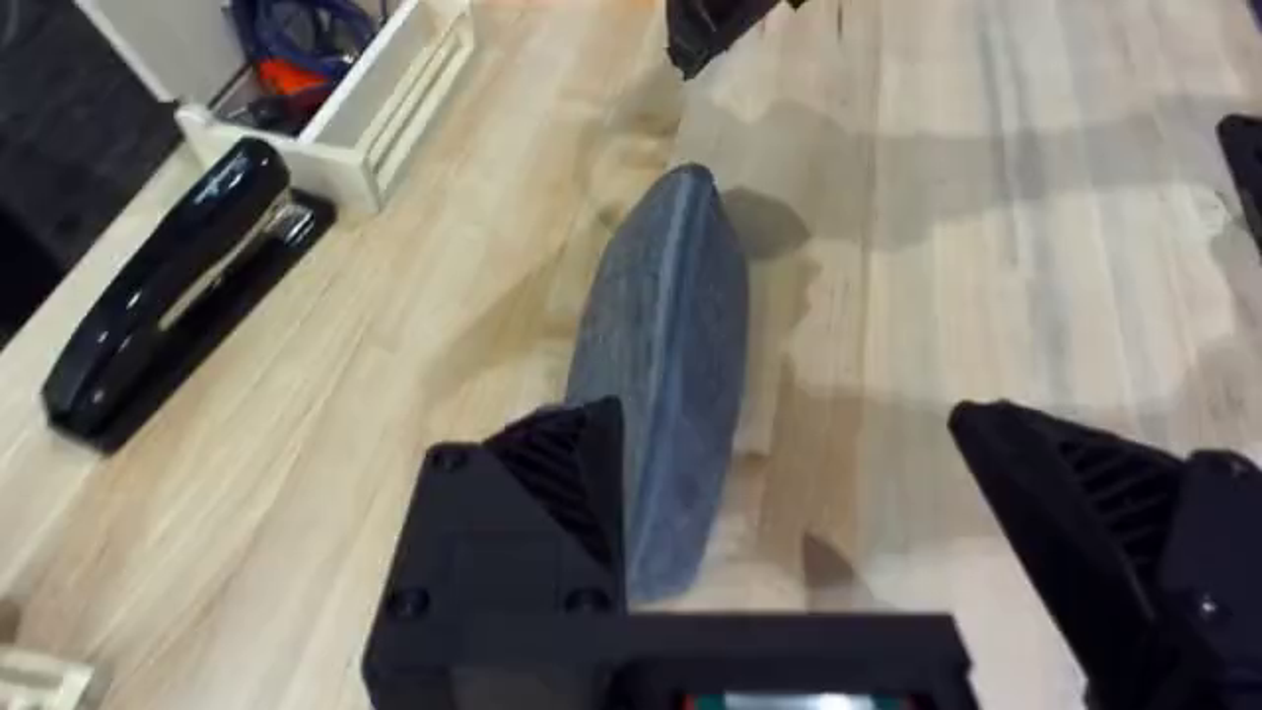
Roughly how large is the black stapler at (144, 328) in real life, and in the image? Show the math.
True size ≈ 16.7 cm
Edge pixels: (54, 424), (289, 177)
Size in pixels = √((289 - 54)² + (424 - 177)²) = 341 px
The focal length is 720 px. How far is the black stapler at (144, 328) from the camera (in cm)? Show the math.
Distance = focal length · true size / size in pixels = 720 · 16.7 / 341 = 35.3 cm
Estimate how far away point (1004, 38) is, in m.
0.578
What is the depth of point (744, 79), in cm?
53.4
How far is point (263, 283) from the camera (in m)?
0.405
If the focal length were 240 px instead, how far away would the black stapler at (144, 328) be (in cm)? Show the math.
Distance = focal length · true size / size in pixels = 240 · 16.7 / 341 = 11.8 cm
